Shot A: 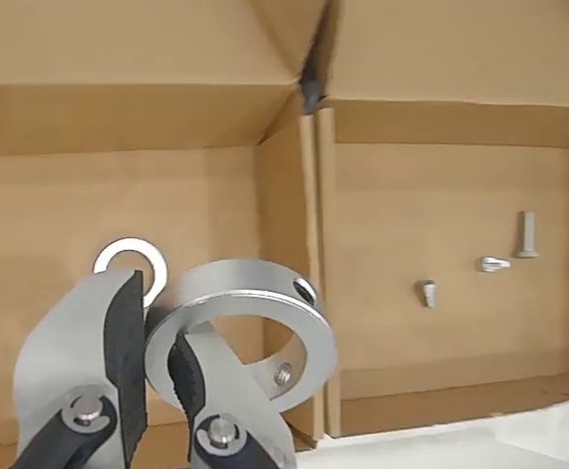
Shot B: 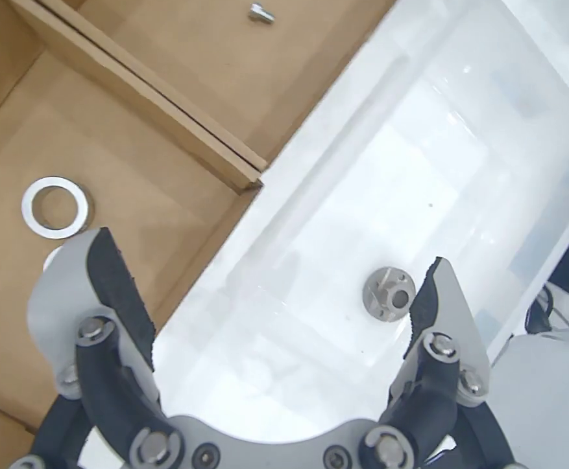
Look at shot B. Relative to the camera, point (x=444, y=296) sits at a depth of 10.4 cm.
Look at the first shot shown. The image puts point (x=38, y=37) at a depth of 26.7 cm.
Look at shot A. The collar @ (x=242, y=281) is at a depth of 12.4 cm.
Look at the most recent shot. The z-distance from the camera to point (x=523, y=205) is 36.3 cm.
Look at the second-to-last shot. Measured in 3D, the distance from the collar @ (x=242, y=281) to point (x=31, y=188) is 23.5 cm.
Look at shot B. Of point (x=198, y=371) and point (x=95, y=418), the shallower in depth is point (x=95, y=418).
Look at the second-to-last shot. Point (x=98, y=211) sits 30.9 cm from the camera.
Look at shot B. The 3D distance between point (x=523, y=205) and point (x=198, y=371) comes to 40.2 cm.
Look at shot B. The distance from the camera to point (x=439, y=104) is 32.9 cm.
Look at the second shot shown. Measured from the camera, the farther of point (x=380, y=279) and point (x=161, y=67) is point (x=380, y=279).
